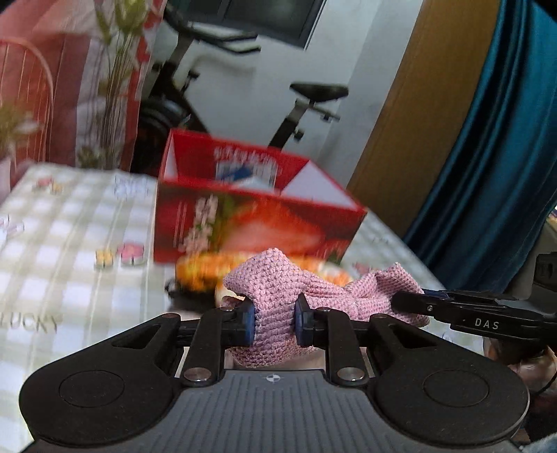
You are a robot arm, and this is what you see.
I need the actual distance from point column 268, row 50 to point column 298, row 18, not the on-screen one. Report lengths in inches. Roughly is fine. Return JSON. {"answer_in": 12}
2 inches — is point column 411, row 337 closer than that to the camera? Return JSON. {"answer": false}
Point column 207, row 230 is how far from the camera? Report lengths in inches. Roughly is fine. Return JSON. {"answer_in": 13}
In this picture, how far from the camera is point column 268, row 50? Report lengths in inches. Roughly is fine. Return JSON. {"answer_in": 42}
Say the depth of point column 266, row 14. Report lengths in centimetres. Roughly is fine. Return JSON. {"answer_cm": 105}
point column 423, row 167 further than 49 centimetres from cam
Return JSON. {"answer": true}
